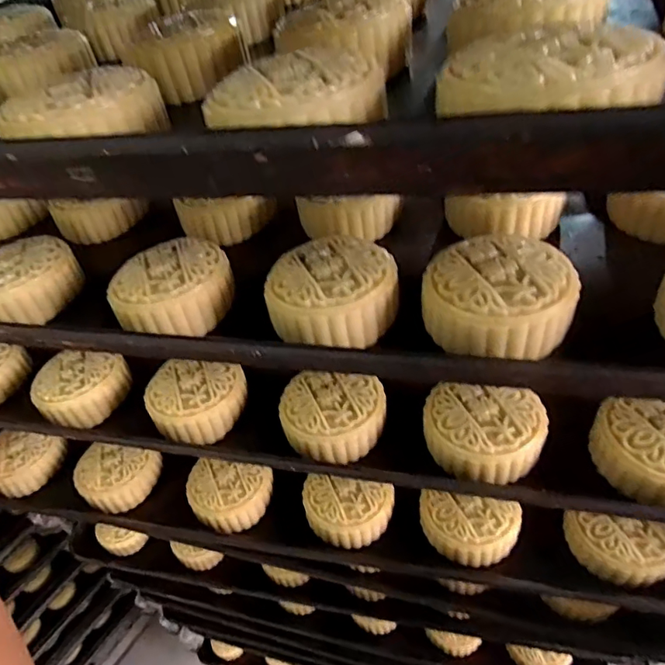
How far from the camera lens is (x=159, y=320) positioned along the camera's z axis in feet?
0.835

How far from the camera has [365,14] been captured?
0.233m

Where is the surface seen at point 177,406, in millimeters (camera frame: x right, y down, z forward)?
(-101, 49, 322)

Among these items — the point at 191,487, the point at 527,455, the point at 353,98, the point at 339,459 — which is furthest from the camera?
the point at 191,487

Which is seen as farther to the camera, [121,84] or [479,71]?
[121,84]

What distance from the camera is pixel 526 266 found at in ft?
0.742

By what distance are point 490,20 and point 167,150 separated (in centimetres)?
15.1

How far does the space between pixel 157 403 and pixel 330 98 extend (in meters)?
0.233

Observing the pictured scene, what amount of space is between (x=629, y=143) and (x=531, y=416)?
0.182 meters

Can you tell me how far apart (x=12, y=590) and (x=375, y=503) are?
39.33 inches

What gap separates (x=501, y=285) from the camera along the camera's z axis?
0.722ft

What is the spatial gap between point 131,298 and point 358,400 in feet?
0.470

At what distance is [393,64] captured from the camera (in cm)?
24.5

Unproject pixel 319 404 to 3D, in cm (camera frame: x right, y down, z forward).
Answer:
(-0.8, 4.5, 30.9)

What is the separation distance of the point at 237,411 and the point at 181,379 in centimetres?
4.4

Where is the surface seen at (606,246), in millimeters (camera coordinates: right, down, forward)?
(149, -47, 279)

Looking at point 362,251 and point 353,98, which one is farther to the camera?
point 362,251

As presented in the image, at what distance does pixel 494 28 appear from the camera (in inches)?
8.38

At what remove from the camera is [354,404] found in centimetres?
30.5

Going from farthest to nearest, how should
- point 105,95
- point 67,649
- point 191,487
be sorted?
point 67,649
point 191,487
point 105,95

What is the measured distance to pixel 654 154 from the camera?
0.133m

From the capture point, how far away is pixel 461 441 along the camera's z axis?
0.913 feet

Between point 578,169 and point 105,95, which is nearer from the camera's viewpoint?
point 578,169
